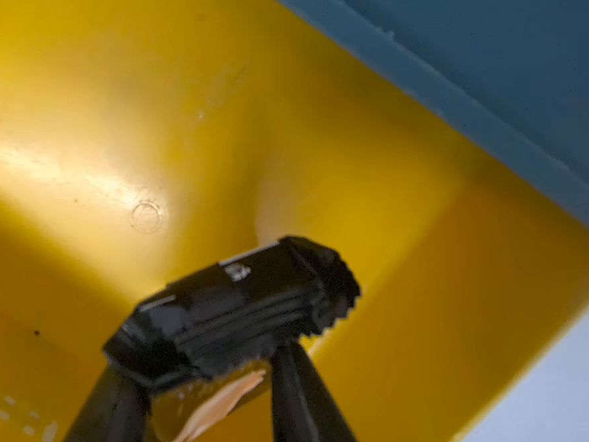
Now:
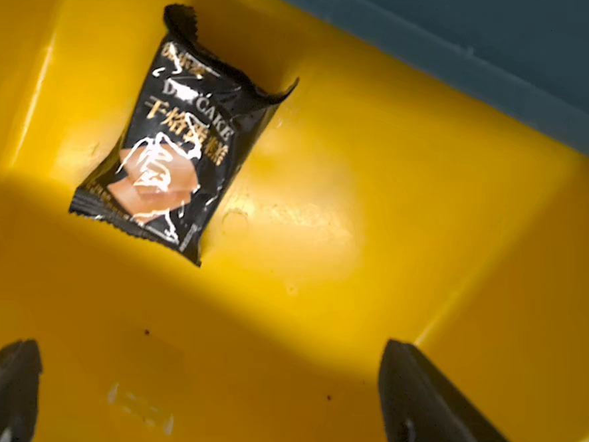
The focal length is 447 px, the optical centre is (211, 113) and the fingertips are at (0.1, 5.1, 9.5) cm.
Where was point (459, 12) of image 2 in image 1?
out of view
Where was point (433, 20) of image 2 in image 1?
out of view
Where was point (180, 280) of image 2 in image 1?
[81, 277]
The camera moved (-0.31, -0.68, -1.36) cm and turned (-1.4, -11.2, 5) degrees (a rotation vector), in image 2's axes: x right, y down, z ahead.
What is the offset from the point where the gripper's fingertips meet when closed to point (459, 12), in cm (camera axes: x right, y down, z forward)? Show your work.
Match in image 1: out of view, so can't triangulate
Depth: about 8.2 cm
Right of the camera: about 4.6 cm
Down from the camera: about -1.7 cm
From the fingertips = (right, down, depth) - fingertips = (4.6, -1.7, 8.2) - (0.1, 5.1, 9.5) = (4.5, -6.8, -1.3) cm
Between the fingers? no
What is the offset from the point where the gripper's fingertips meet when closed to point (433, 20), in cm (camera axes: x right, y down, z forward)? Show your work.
Match in image 1: out of view, so can't triangulate
Depth: about 8.3 cm
Right of the camera = (x - centre x) * depth / focal length = (433 - 211) * 8.3 / 447 = 4.1 cm
Down from the camera = (y - centre y) * depth / focal length = (20 - 113) * 8.3 / 447 = -1.7 cm
From the fingertips = (right, down, depth) - fingertips = (4.1, -1.7, 8.3) - (0.1, 5.1, 9.5) = (4.0, -6.8, -1.2) cm
Between the fingers? no
